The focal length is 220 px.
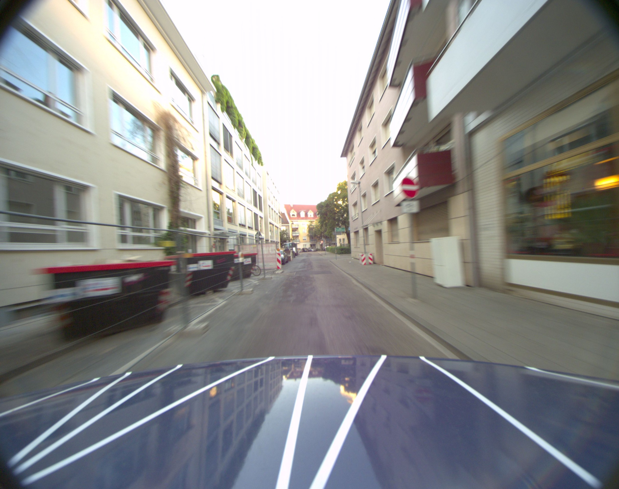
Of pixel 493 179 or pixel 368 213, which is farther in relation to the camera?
pixel 368 213

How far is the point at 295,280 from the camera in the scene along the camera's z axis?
35.5 feet

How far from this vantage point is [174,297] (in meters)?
4.61

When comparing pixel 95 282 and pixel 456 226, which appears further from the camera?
pixel 456 226

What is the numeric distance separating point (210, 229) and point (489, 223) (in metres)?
15.4

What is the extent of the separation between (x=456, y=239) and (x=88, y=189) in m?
11.8

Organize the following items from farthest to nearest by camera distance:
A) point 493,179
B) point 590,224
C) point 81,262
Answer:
1. point 81,262
2. point 493,179
3. point 590,224

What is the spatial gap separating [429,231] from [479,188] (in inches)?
119

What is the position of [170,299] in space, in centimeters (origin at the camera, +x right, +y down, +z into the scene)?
(-290, 107, 449)

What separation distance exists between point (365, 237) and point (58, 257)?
55.3 ft

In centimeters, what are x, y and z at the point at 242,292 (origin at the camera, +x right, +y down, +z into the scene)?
(-271, 181, 858)

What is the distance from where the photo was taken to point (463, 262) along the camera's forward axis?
636cm

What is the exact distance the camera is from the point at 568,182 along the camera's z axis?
558 centimetres

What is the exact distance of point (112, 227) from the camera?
7.91 meters

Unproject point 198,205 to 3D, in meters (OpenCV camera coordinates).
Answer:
(-7.29, -2.67, 14.11)

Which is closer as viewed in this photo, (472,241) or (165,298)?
(165,298)

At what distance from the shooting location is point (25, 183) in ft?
24.1

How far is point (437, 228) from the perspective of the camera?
26.7ft

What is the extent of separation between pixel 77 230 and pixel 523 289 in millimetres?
12722

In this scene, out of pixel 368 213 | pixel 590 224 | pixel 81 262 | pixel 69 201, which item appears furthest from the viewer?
pixel 368 213

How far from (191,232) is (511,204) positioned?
13.9 metres

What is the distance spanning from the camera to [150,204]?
9847 millimetres

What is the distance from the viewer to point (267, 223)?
3828 cm
